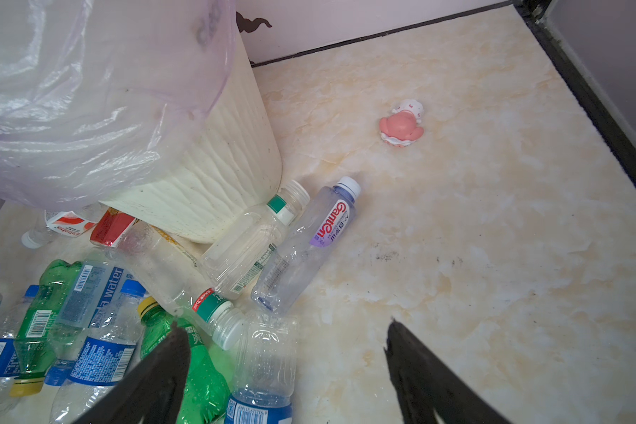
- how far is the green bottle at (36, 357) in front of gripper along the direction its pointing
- 5.3in ahead.
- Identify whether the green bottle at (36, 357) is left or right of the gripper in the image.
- Left, no doubt.
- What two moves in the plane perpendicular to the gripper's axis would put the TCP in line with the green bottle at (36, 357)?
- Move 13.5in left and 9.0in down.
